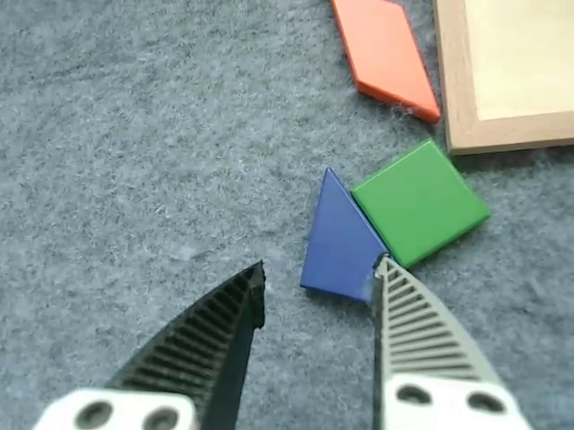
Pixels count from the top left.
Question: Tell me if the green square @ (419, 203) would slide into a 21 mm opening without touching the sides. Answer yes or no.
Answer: No

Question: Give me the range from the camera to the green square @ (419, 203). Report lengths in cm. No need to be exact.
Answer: Around 14 cm

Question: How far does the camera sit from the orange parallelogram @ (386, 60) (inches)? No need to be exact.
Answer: Around 6 in

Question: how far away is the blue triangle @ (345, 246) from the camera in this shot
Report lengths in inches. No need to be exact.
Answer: Around 6 in

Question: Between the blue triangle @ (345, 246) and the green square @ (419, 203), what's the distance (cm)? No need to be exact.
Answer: Around 3 cm

